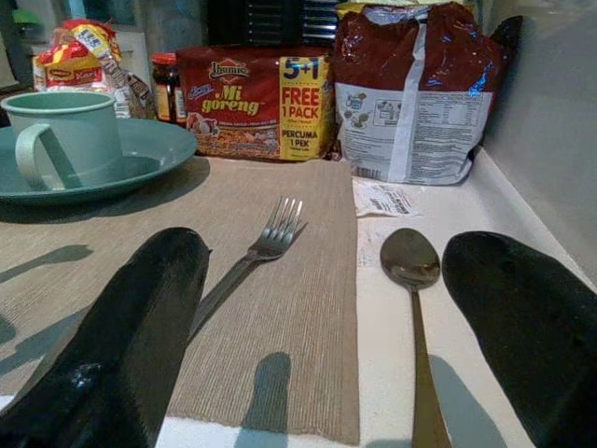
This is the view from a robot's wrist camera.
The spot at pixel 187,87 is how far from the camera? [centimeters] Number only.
43.8
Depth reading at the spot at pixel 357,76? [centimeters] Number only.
37.9
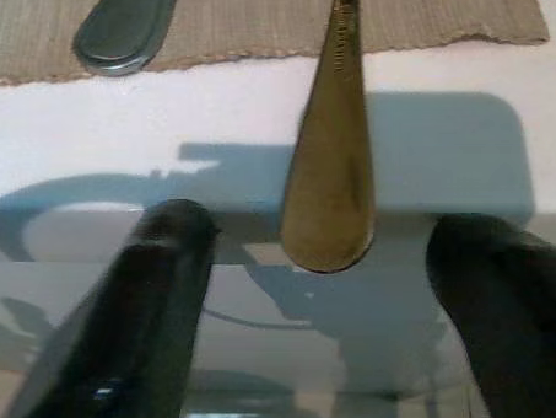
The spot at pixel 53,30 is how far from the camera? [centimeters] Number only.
12.2
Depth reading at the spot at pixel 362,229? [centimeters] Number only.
9.8
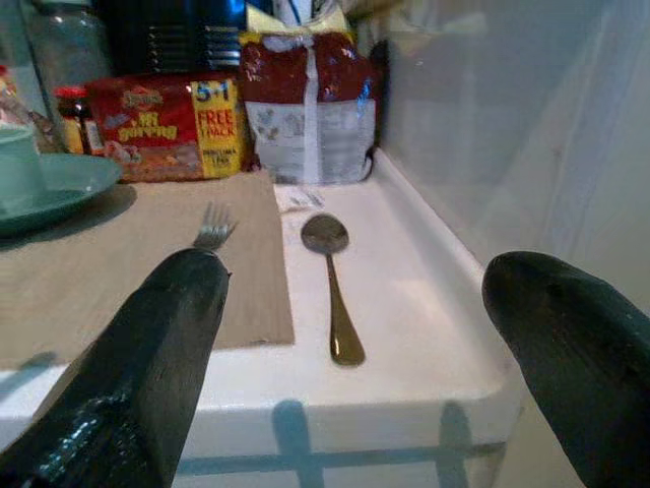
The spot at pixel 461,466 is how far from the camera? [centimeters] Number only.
23.5
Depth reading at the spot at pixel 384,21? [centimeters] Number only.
49.0
